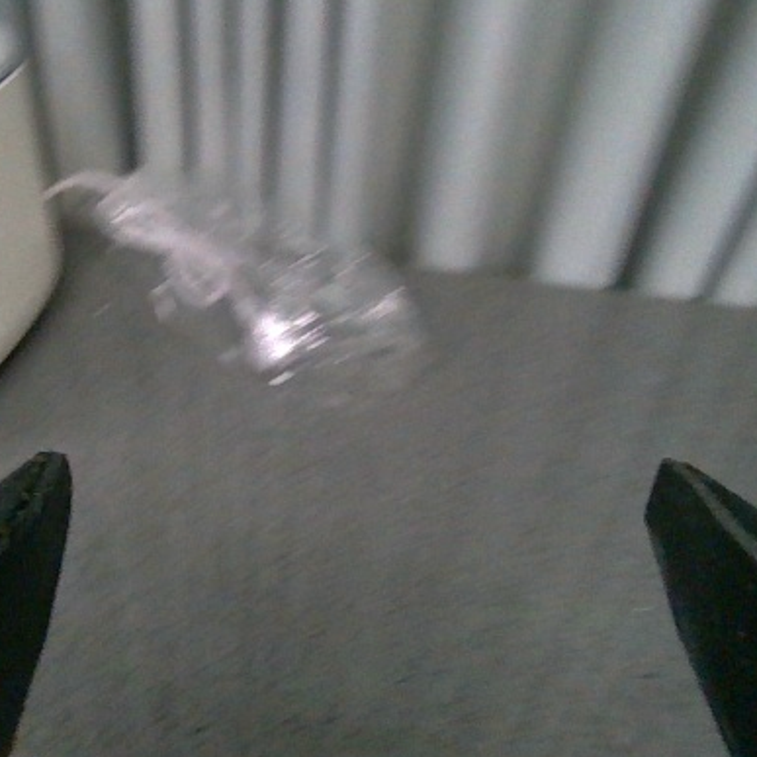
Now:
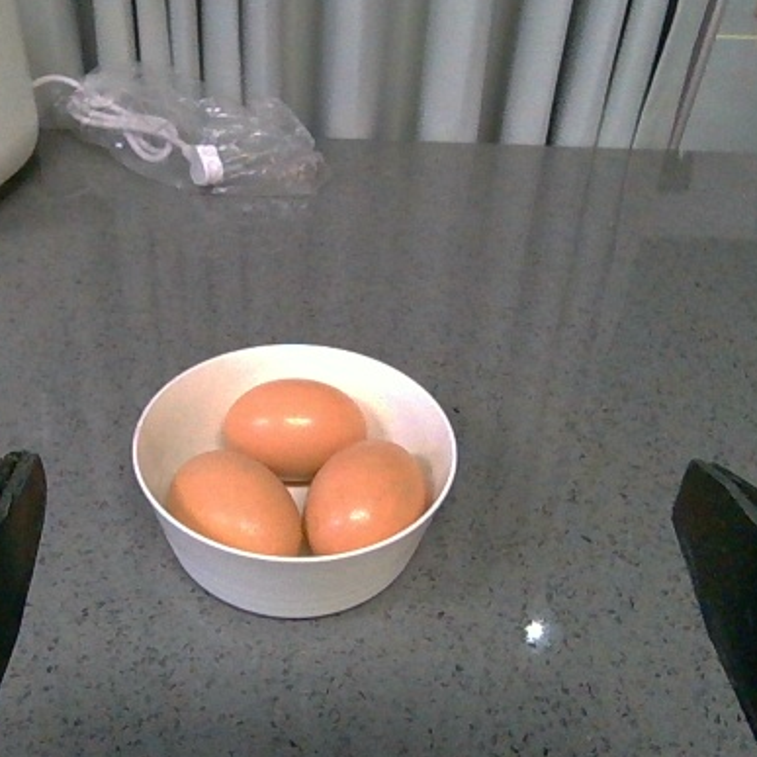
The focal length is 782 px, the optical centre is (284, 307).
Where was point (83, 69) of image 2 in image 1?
[123, 155]
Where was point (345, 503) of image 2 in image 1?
out of view
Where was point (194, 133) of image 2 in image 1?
[256, 287]
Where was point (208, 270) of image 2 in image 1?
[265, 552]
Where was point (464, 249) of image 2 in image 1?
[615, 527]
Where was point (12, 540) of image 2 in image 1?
on the gripper
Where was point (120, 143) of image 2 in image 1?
[161, 273]
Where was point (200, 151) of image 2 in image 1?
[262, 320]
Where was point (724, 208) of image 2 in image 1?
out of view
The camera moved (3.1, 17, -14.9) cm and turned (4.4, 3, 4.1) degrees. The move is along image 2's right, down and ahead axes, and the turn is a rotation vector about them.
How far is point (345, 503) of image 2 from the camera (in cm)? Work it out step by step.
Same point in image 1: out of view, so can't triangulate
Depth by eye ≈ 26.4 cm
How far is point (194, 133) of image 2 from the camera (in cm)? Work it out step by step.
Same point in image 1: (256, 287)
Lens distortion: small
Without the rotation = (256, 287) rotated by (-4.4, -3, -4.1) degrees = (216, 351)
Disparity in y = 351 − 133 = 218 px
Pixels from centre = 351 − 307 = 44 px
Depth = (focal length × move down − pixels from centre × move ahead) / disparity = (782 × 17 − 44 × (-14.9)) / 218 = (13294 − (-655.6)) / 218 = 13949.6 / 218 = 64.0 cm
